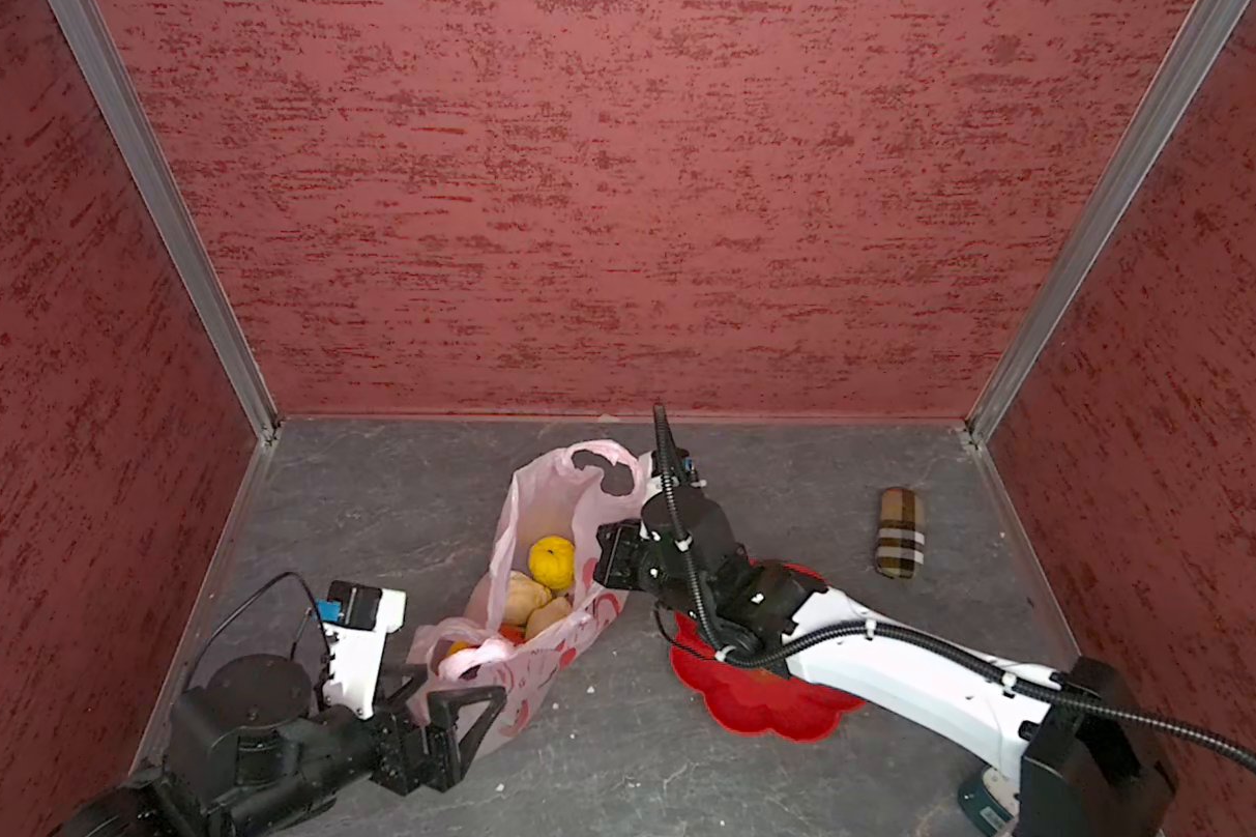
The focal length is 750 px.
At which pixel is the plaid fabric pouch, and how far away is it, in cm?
(902, 537), 105.6 cm
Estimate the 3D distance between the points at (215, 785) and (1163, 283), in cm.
109.2
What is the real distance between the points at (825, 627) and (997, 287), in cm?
77.7
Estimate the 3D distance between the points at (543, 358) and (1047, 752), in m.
0.888
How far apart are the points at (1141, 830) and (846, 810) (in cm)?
42.8
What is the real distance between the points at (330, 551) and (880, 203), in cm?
88.5
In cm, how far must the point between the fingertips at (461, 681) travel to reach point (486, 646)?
5.9
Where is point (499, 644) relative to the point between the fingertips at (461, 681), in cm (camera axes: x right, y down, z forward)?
3.6, -3.7, -3.5
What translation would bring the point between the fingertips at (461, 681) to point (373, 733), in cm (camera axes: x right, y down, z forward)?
-4.5, 1.3, -9.5
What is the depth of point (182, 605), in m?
1.042
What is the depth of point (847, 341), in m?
1.151
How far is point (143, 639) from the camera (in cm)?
94.5
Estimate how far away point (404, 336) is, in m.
1.140
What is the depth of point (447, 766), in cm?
52.1
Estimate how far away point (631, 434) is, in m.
1.238
